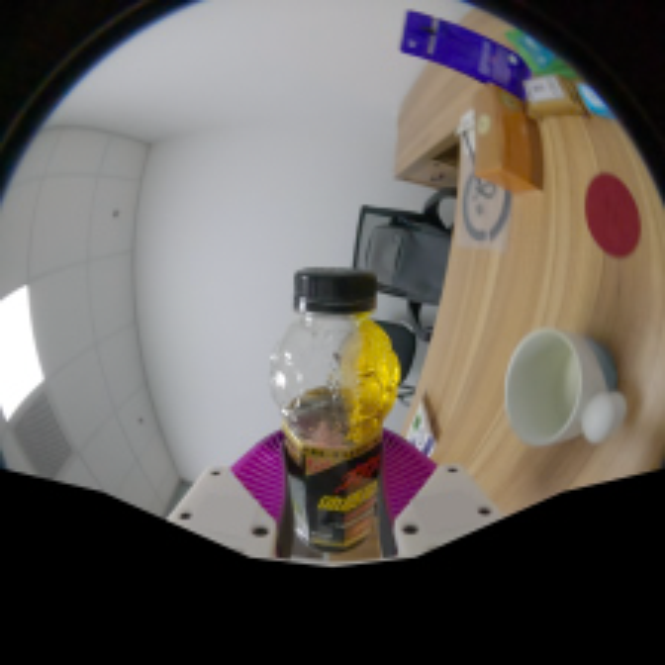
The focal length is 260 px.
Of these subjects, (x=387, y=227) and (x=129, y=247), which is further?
(x=129, y=247)

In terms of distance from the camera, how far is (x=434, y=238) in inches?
38.59

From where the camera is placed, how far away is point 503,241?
313 mm

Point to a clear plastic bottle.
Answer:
(331, 372)

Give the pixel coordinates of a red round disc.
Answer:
(616, 209)

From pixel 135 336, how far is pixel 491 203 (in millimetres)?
2481

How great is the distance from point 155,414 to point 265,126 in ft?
8.944

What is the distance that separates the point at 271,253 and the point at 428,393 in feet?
4.367

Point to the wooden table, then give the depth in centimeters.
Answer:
(491,313), 34.5 centimeters

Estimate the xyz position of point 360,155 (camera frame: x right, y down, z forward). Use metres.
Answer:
(0.162, -1.074, 1.320)

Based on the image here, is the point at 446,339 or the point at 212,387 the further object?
the point at 212,387

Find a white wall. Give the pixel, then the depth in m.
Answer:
[179, 209], 1.456 m

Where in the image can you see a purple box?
(461, 51)

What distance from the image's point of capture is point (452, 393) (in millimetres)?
438

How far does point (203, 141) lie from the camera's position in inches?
50.38

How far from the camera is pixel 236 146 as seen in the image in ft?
4.292

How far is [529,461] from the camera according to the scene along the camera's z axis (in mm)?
201

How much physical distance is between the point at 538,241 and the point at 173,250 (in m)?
1.999

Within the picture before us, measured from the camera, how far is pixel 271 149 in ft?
4.338

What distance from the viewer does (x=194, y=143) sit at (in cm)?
128.3

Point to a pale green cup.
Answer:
[556,381]

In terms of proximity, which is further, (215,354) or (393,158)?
(215,354)

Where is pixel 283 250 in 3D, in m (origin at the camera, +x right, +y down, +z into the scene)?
(-0.316, -0.500, 1.544)
